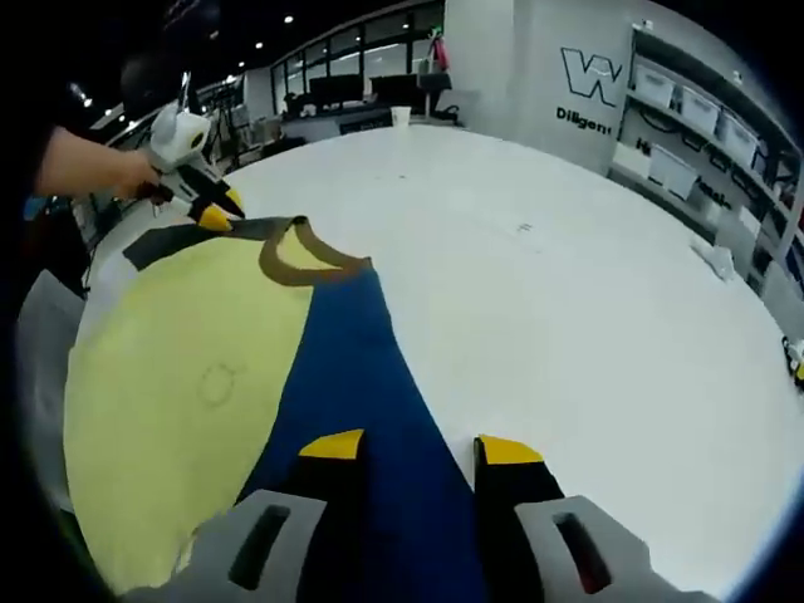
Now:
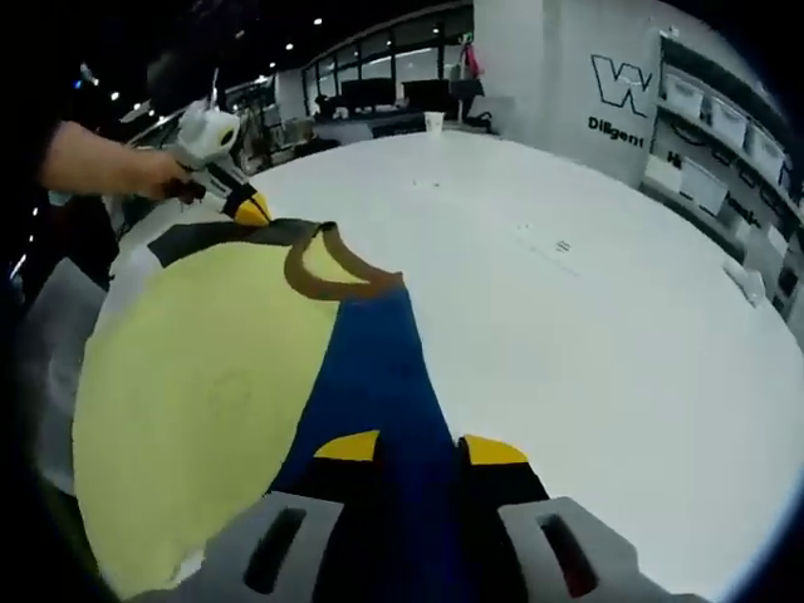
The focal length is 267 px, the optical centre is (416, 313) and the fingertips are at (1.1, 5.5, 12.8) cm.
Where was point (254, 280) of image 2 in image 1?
[230, 273]
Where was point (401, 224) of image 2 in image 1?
[369, 214]
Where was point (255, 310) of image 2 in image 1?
[234, 301]
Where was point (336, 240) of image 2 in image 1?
[307, 232]
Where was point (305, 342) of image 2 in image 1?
[283, 325]
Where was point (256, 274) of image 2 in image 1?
[232, 267]
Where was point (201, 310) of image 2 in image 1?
[182, 307]
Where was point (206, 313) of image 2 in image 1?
[187, 309]
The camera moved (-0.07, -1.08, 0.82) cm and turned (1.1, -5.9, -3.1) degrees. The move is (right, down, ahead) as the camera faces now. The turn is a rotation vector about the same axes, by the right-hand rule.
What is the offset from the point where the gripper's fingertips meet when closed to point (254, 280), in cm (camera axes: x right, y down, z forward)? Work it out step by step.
Match in image 1: (230, 273)
Lens distortion: too large to triangulate
Depth by eye: about 20.8 cm
Right of the camera: about -14.7 cm
Down from the camera: about -3.0 cm
From the fingertips = (right, down, depth) - fingertips = (-14.7, -3.0, 20.8) - (1.1, 5.5, 12.8) = (-15.8, -8.5, 8.0) cm
Is that point where the fingertips would close? no
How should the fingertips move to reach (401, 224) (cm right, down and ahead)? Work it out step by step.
Match in image 1: (369, 214)
Lens distortion: small
With the camera's turn undone = (369, 214) rotated by (-1.1, 5.9, 3.1) degrees = (402, 219)
Shift in y = 219 - 224 = -5 px, too small to triangulate
Depth by eye: about 27.0 cm
Right of the camera: about -1.6 cm
Down from the camera: about -9.5 cm
From the fingertips = (right, down, depth) - fingertips = (-1.6, -9.5, 27.0) - (1.1, 5.5, 12.8) = (-2.7, -15.0, 14.2) cm
Is that point where the fingertips would close? no
